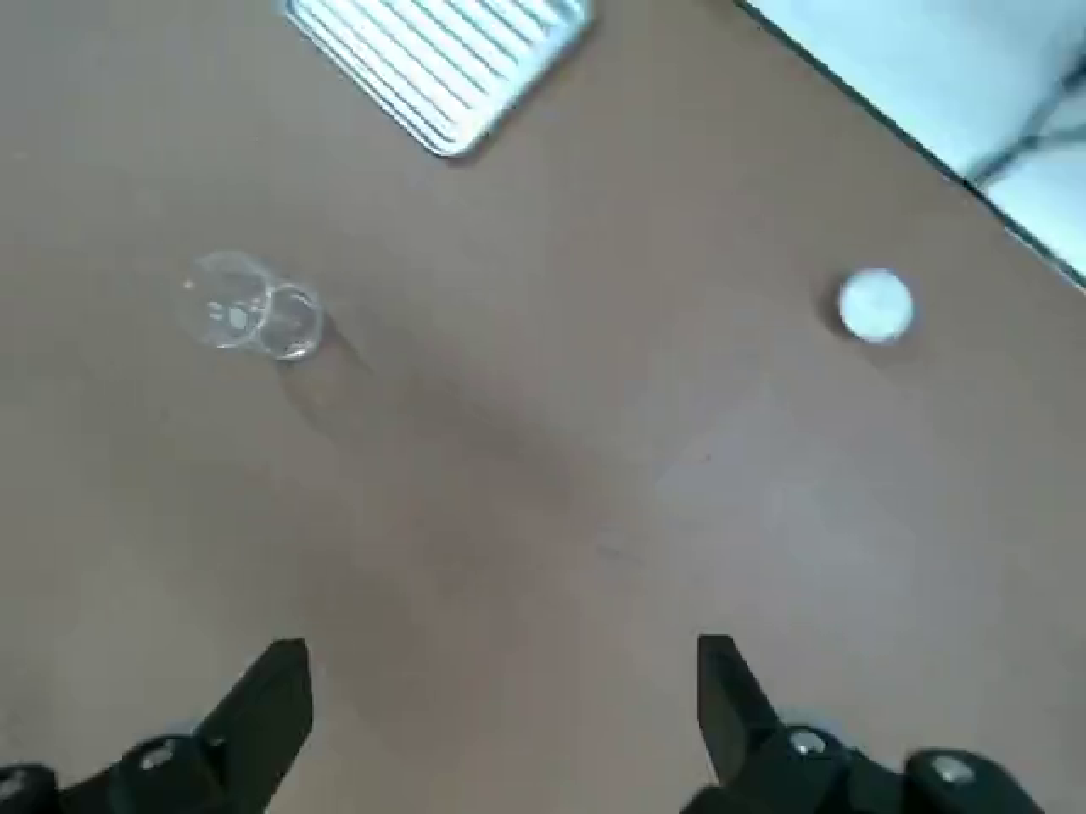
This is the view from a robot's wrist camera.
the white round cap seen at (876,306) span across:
0.05 meters
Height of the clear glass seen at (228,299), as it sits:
0.09 meters
